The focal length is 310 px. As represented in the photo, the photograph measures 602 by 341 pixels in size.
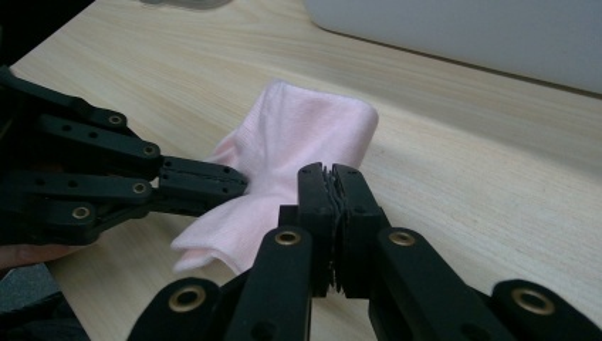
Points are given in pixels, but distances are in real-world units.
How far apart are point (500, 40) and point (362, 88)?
7.4 cm

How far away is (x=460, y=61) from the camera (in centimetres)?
18.1

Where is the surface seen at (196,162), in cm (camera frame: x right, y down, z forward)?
(-4.9, -0.4, 14.6)

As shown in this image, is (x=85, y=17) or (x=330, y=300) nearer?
(x=330, y=300)

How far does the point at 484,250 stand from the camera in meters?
0.13

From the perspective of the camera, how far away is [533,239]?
0.407ft

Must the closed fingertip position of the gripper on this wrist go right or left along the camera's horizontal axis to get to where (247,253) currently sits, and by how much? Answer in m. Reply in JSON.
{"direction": "left", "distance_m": 0.026}

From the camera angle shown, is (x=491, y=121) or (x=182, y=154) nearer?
(x=491, y=121)

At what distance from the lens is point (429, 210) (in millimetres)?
142

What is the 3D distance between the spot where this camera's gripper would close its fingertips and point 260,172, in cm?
3.5

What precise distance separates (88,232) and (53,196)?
1.8 centimetres

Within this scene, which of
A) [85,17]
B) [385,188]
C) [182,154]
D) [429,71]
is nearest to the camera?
[385,188]

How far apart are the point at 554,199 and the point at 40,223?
7.89 inches

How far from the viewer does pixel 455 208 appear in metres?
0.14

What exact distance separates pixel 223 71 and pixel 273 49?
0.04 m

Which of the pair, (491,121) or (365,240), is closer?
(365,240)

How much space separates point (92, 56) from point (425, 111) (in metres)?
0.34

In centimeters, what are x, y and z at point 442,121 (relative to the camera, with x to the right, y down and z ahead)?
(7.6, -2.6, 16.4)

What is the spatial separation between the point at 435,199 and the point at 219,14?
26.2 centimetres

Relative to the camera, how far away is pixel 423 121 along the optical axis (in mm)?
168

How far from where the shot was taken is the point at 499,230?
12.9 centimetres

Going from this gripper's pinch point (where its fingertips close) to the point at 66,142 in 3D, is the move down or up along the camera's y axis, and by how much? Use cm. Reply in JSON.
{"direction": "up", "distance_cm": 1.8}

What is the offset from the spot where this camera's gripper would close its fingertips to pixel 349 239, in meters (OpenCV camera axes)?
(0.002, 0.009, -0.042)

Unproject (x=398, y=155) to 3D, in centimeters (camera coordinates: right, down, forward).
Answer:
(5.1, -0.8, 16.1)

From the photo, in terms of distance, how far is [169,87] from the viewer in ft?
0.83

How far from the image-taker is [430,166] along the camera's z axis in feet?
0.50

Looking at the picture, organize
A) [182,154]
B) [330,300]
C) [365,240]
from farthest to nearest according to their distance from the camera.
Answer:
[182,154], [330,300], [365,240]
